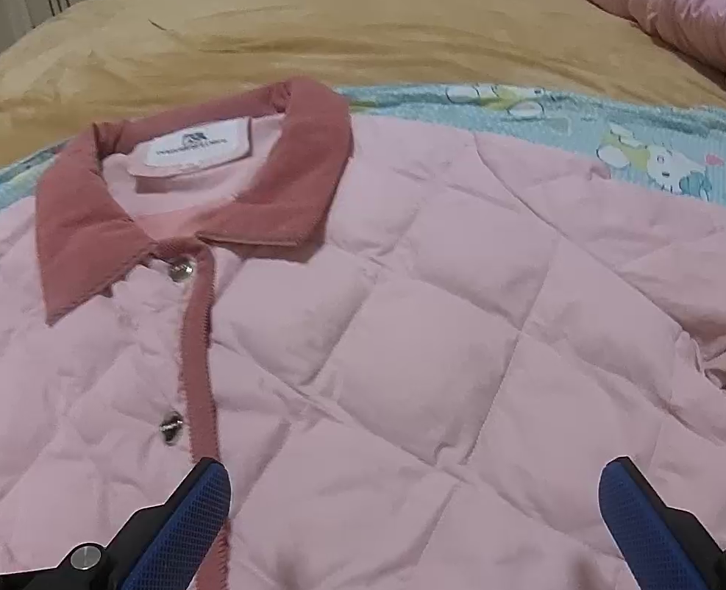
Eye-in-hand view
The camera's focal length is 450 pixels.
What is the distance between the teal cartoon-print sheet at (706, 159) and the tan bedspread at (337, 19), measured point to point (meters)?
0.490
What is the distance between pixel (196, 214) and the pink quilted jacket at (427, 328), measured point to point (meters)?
0.154
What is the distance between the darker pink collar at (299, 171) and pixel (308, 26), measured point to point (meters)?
0.398
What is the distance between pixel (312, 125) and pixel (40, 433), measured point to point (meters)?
0.240
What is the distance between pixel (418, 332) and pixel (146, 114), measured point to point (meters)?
0.361
